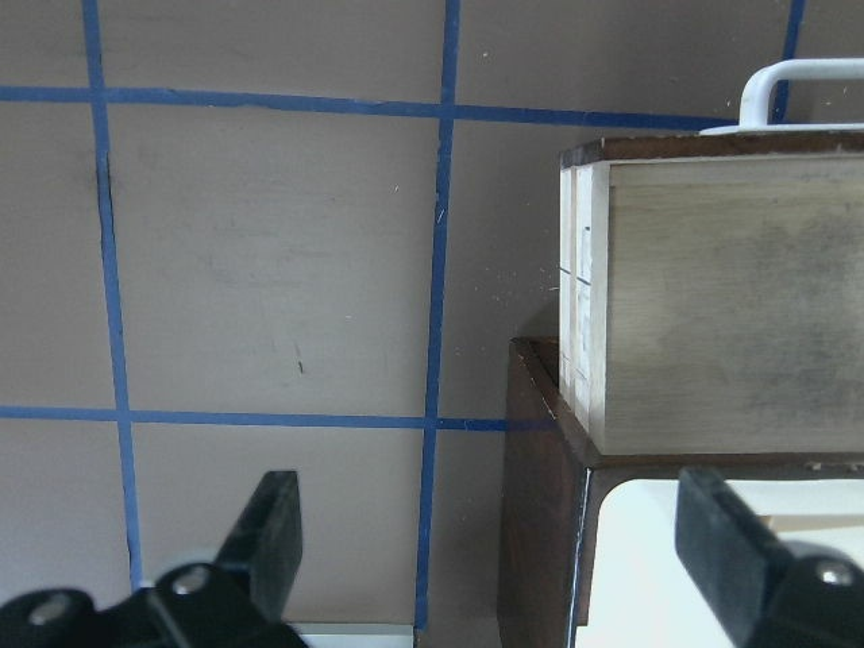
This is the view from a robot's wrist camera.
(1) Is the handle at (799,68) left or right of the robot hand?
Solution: Right
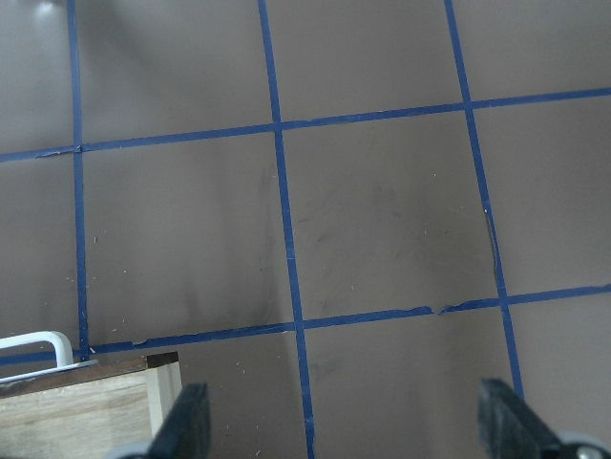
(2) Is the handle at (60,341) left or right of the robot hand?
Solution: Left
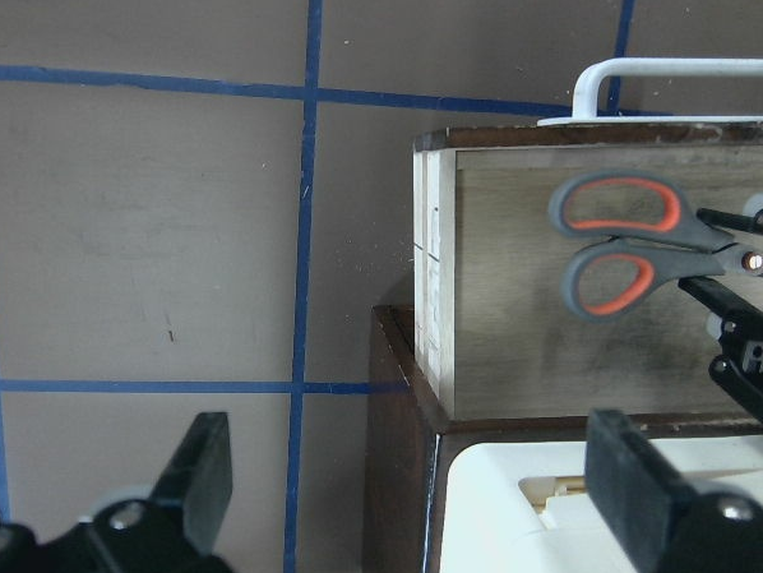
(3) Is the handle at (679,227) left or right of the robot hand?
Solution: Right
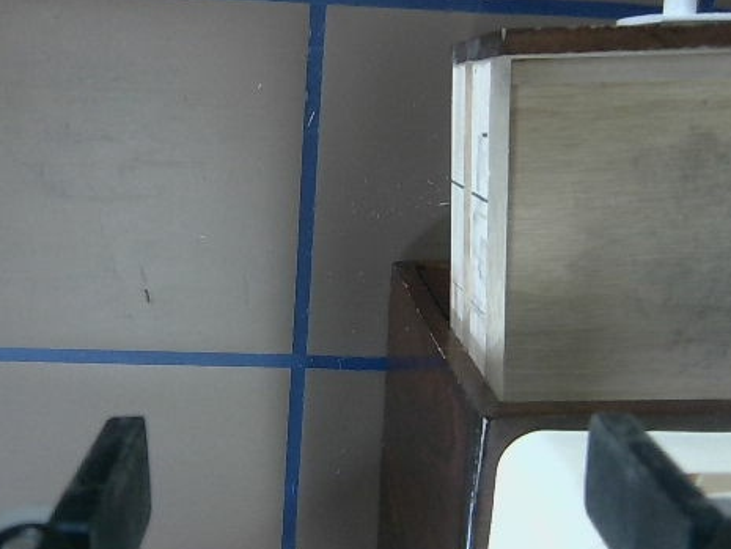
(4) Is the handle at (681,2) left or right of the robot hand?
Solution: Right
